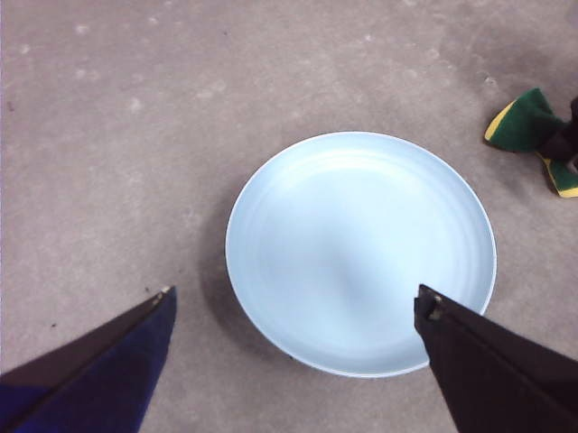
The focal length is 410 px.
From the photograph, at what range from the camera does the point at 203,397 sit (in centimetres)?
28.8

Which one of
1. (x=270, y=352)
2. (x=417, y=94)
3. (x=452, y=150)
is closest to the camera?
(x=270, y=352)

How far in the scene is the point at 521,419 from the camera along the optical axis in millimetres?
74

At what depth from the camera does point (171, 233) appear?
34.5cm

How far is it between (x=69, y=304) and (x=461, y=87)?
0.401 meters

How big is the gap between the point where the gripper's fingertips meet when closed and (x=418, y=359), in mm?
179

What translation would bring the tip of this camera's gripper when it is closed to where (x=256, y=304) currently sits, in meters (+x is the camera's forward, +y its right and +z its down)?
(0.166, -0.028, 0.037)

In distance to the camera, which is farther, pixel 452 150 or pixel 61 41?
pixel 61 41

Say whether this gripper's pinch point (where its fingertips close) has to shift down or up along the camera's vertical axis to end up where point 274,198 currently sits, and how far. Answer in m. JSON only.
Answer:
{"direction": "up", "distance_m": 0.043}

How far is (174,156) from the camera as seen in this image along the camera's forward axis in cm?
38.2

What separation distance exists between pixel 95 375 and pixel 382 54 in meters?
0.426

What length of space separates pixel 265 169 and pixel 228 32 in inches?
8.11

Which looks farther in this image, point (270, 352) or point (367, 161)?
point (367, 161)

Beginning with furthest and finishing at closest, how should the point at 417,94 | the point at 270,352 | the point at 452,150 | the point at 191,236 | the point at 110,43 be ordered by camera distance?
1. the point at 110,43
2. the point at 417,94
3. the point at 452,150
4. the point at 191,236
5. the point at 270,352

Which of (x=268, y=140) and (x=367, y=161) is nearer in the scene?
(x=367, y=161)

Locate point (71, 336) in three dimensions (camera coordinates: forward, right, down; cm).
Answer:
(30.9, -16.8, 9.0)

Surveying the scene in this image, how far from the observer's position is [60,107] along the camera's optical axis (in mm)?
414

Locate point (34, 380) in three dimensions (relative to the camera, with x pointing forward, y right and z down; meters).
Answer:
(0.076, -0.048, 0.030)

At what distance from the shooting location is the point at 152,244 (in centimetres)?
34.1

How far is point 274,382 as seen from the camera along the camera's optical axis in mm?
290

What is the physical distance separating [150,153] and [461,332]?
0.348 meters

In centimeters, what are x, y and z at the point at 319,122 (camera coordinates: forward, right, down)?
(39.4, 2.2, -9.2)

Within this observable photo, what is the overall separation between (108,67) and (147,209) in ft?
0.614

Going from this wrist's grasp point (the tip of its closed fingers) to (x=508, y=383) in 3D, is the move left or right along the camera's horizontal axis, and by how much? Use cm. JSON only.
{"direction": "right", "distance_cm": 4.1}

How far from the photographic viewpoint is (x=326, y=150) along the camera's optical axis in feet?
1.174

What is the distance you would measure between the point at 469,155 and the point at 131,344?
0.348 metres

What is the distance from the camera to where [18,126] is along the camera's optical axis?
0.405 meters
